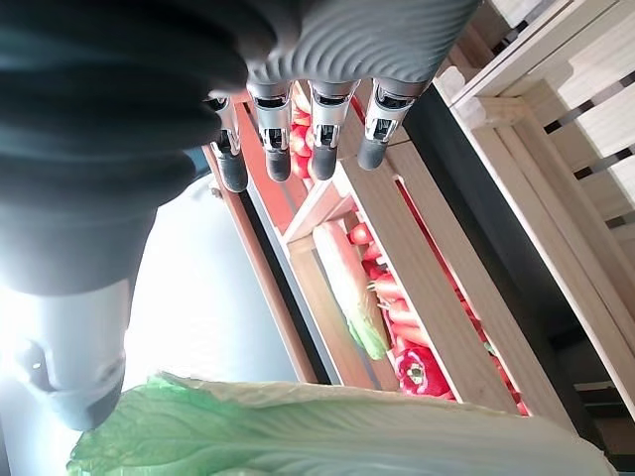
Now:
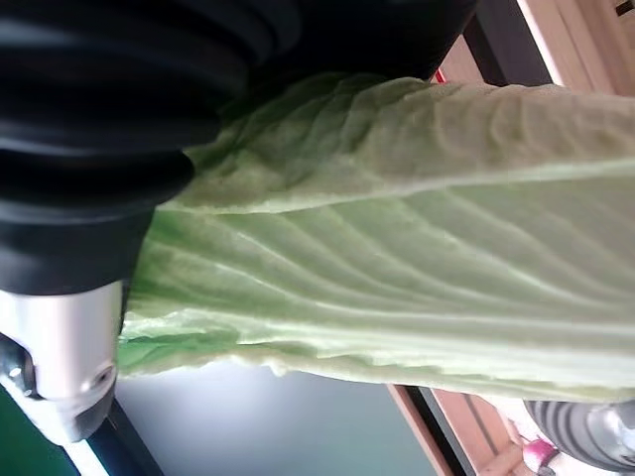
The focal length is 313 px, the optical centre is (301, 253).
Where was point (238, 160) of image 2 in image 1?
moved
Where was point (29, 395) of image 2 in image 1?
on the gripper
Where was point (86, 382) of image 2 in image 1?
on the gripper
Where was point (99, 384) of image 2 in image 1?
on the gripper
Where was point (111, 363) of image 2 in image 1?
on the gripper
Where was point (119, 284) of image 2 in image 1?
on the gripper
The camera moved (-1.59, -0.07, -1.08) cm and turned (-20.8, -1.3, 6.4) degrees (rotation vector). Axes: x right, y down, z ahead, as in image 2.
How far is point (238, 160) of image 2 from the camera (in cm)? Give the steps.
In image 1: it moved, so can't triangulate
Depth by eye: about 7.8 cm
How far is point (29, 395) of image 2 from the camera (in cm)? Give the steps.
In image 1: it moves with the camera, so can't triangulate
Depth by eye: about 7.0 cm
